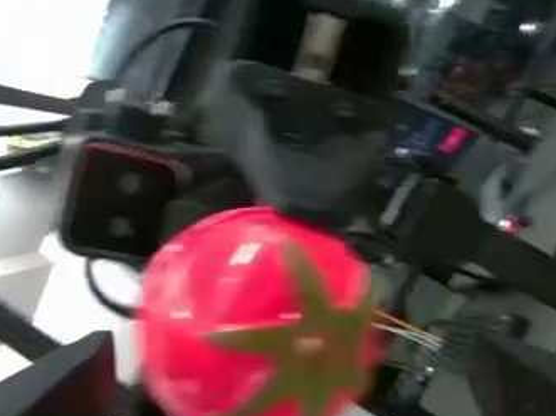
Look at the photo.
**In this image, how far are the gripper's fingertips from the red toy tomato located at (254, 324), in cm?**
1.3

